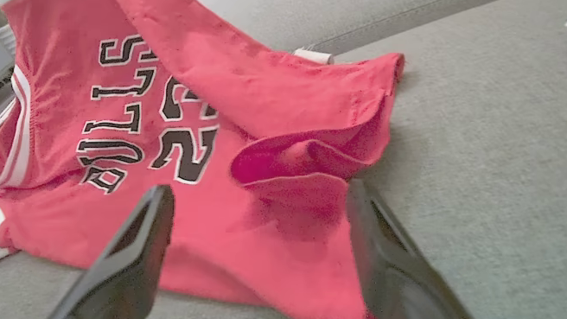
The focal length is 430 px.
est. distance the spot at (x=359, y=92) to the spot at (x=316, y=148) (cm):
6.8
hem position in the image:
(x=302, y=183)
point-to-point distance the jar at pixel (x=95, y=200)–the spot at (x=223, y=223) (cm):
not visible
